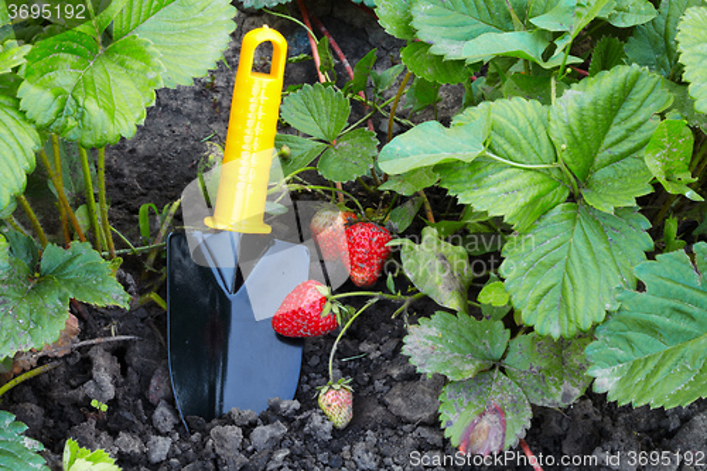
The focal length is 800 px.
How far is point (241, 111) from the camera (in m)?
0.489
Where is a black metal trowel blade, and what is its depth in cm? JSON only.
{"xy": [229, 331], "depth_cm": 53.1}
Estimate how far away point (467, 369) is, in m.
0.446
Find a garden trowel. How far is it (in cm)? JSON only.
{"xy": [235, 262], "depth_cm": 54.7}
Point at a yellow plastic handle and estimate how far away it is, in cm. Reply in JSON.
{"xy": [250, 137], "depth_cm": 49.4}
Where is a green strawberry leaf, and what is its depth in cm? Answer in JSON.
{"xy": [573, 266], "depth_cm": 40.7}
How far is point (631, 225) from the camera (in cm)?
41.0
